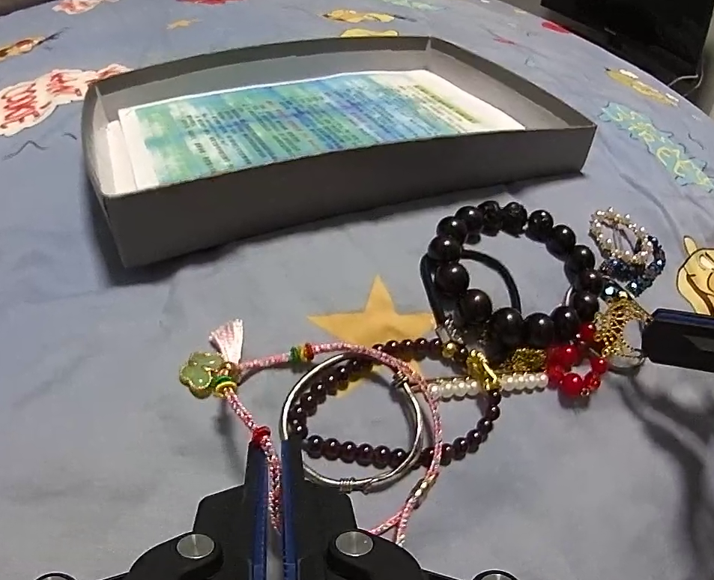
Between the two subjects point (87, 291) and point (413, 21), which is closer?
point (87, 291)

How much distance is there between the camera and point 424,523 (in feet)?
0.427

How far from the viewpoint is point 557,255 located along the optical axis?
216mm

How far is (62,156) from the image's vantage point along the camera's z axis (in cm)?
24.5

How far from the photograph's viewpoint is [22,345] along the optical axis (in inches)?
5.43

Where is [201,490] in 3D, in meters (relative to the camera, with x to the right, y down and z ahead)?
(-0.044, 0.059, 0.120)

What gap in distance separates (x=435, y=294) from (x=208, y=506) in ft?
0.408

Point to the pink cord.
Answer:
[269, 446]

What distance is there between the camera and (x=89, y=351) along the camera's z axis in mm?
143

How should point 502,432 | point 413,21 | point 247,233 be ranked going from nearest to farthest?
1. point 502,432
2. point 247,233
3. point 413,21

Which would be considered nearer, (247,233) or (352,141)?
(247,233)

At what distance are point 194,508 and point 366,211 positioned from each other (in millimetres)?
151

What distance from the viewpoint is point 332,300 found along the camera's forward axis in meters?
0.177

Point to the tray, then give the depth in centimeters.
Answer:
[351, 207], 21.1 centimeters

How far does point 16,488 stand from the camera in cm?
10.1

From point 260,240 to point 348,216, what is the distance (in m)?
0.043

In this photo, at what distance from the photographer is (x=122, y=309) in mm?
161

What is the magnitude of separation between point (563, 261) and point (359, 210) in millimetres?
104

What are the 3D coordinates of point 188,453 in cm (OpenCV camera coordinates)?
(-5.0, 4.9, 12.7)
